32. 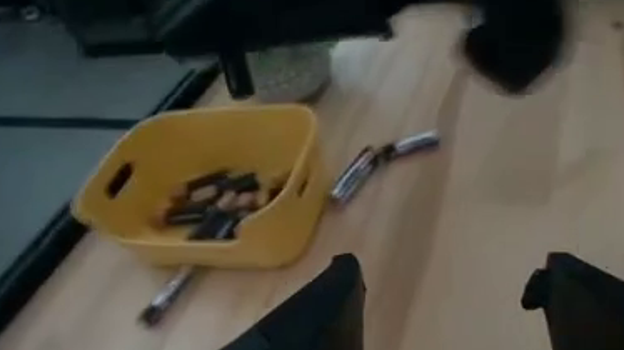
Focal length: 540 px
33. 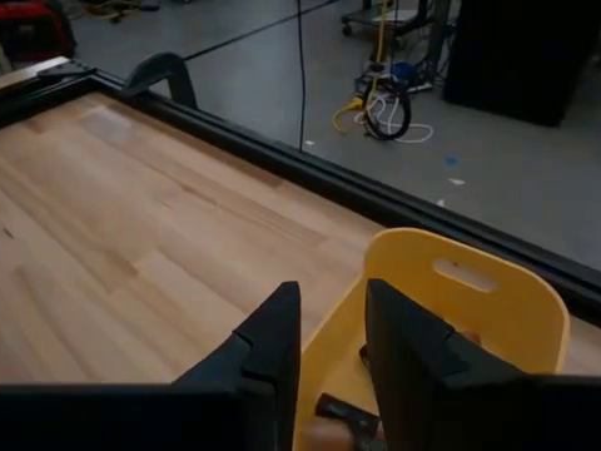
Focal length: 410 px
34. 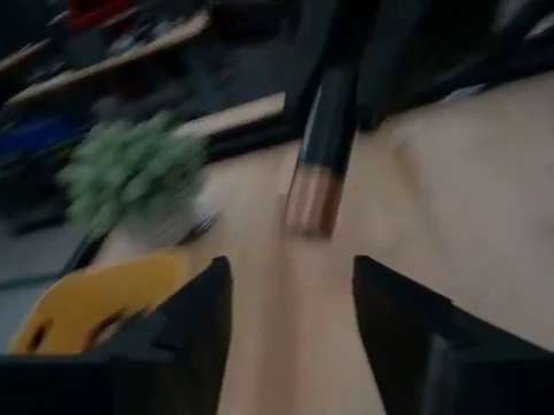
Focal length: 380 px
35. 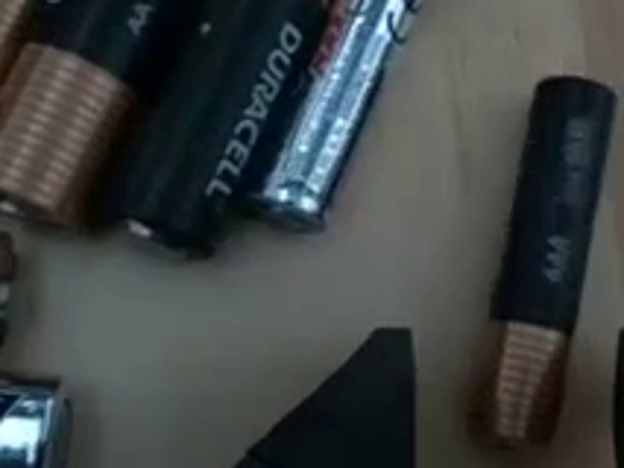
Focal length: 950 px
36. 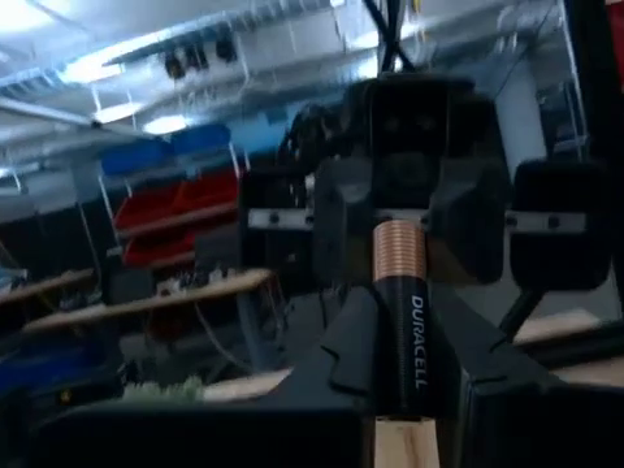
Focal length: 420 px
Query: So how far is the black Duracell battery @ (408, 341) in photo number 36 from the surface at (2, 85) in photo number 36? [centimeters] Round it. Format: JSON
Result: {"value_cm": 481}
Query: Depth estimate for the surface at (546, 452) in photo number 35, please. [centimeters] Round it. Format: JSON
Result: {"value_cm": 11}
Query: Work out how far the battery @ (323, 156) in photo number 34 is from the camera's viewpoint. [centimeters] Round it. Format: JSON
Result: {"value_cm": 10}
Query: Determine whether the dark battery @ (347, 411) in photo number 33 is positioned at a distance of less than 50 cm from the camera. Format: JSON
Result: {"value": true}
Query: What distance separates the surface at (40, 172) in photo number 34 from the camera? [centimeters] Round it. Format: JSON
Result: {"value_cm": 231}
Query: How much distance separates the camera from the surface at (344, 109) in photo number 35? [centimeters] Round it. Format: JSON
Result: {"value_cm": 11}
